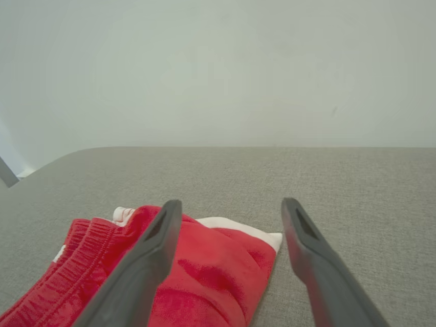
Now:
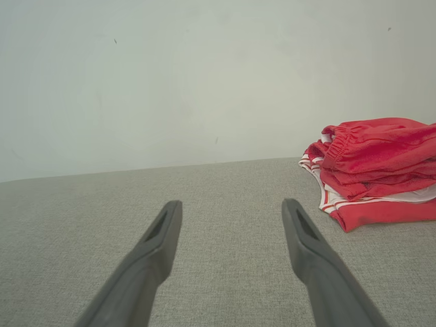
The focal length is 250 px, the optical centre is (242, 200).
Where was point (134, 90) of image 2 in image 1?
[238, 57]
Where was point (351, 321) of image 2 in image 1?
on the gripper
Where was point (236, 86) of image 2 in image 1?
[380, 44]
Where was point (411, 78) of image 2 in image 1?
out of view
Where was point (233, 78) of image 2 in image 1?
[377, 32]
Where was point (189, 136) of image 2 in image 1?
[301, 115]
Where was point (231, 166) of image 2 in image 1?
[378, 165]
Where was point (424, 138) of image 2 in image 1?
out of view
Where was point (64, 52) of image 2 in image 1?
[162, 15]
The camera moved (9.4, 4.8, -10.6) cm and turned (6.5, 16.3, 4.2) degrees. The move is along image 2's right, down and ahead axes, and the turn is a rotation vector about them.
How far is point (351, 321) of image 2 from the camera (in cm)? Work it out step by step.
In image 1: it moves with the camera, so can't triangulate
Estimated depth ~ 6.2 cm
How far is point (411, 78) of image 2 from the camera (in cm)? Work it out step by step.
In image 1: out of view, so can't triangulate
Estimated depth ~ 53.0 cm
